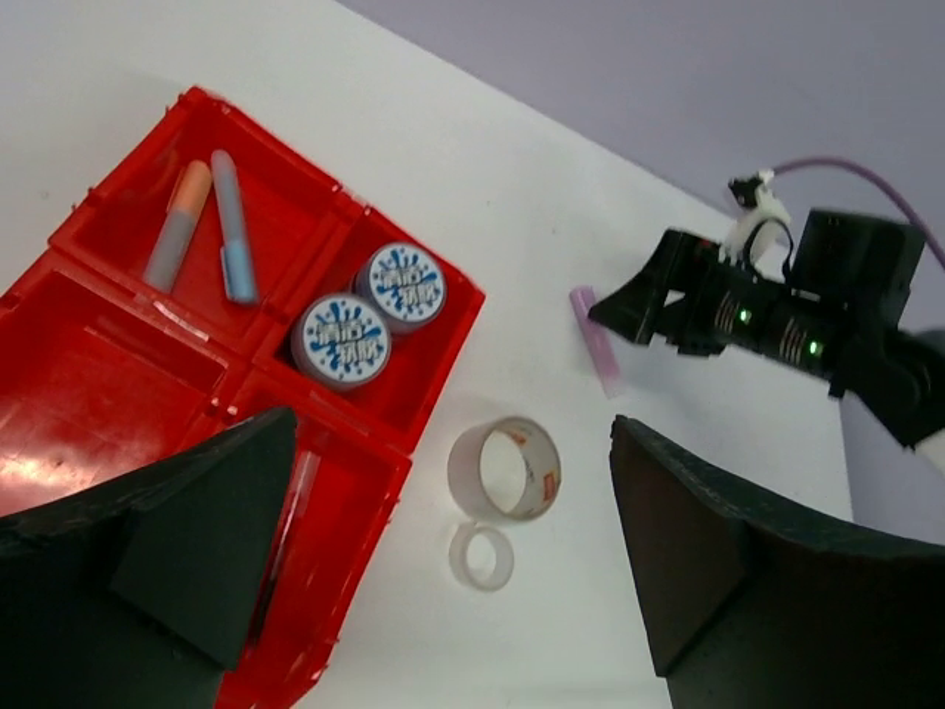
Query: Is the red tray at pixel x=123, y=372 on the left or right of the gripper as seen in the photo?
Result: left
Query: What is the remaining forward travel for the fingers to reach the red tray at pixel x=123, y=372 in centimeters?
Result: 14.5
